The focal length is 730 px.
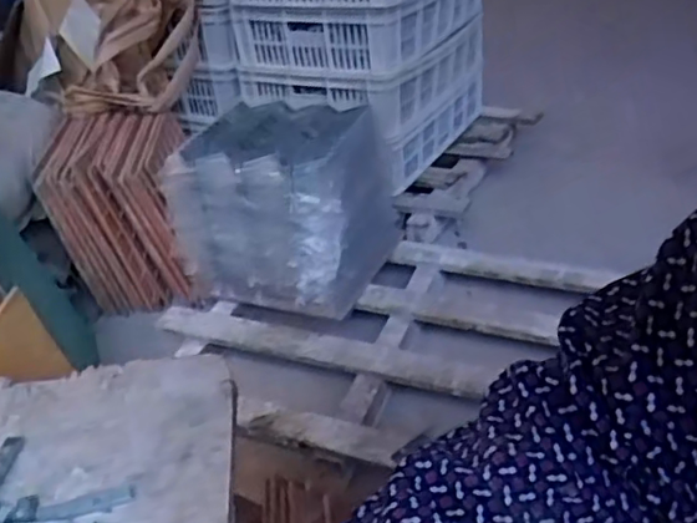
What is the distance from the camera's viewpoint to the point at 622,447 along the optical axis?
1.104ft

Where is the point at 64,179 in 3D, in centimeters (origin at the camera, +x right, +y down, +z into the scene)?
(-53.3, -15.3, 137.5)

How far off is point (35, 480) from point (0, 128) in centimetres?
113.9

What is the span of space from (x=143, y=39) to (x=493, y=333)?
3.485 feet

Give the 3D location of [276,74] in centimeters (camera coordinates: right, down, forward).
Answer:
(-16.6, -43.5, 170.3)

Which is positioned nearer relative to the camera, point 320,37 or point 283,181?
point 283,181

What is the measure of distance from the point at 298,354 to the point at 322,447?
9.27 inches

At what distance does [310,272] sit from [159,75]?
0.811 metres

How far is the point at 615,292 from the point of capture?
0.384 meters

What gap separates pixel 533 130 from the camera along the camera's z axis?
1954 millimetres

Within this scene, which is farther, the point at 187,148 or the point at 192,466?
the point at 187,148

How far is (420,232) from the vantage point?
1.589m

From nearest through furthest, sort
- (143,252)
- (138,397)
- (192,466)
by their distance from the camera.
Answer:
(192,466), (138,397), (143,252)

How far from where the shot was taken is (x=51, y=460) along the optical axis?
55.8 centimetres

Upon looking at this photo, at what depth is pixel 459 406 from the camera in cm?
111.1

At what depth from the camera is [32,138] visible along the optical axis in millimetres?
1540

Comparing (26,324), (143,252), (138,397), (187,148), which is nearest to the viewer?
(138,397)

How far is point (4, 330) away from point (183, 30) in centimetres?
99.2

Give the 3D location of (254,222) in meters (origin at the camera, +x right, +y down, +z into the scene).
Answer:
(-0.157, -0.066, 1.227)

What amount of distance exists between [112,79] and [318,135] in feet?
2.148

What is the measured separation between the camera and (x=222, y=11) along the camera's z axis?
1.766 m

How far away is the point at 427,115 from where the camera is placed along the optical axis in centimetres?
173.7

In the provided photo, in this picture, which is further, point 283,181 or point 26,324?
point 283,181
